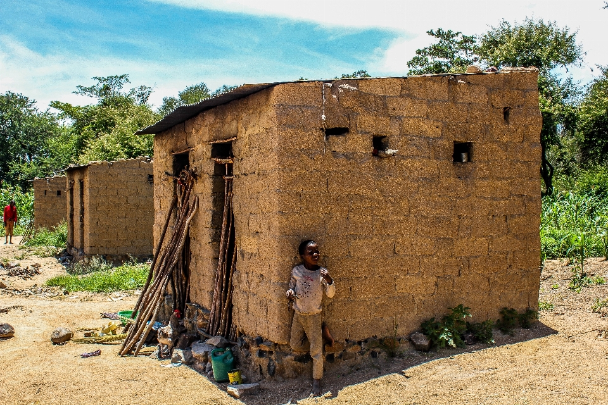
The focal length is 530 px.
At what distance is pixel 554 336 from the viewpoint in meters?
5.85

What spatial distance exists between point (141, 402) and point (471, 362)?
10.8 feet

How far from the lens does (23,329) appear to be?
8.05 m

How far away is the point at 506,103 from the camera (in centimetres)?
604

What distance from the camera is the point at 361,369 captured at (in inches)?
205

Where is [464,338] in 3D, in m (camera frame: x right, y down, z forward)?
(1.75, 1.48, 5.73)

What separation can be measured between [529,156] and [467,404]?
3049 millimetres

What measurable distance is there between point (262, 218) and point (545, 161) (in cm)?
1188

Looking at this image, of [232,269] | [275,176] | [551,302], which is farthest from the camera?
[551,302]

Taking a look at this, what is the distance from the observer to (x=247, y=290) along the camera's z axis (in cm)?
561

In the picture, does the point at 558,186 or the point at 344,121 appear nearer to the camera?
the point at 344,121

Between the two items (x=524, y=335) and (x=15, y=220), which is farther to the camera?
(x=15, y=220)

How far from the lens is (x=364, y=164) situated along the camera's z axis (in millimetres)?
5277

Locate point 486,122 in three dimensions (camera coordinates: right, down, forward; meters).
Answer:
(2.05, -0.90, 5.92)

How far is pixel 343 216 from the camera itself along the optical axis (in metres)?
5.19

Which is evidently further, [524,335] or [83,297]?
[83,297]

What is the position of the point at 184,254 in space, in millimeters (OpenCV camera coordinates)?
(-1652, 714, 7293)

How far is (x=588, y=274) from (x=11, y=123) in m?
37.5

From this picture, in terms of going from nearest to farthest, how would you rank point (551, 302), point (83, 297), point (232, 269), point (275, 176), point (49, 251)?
point (275, 176), point (232, 269), point (551, 302), point (83, 297), point (49, 251)

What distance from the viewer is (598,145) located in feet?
56.4

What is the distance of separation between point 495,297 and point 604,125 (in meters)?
13.4

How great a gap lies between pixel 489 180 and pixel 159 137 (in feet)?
16.8

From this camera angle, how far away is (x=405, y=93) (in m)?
5.50
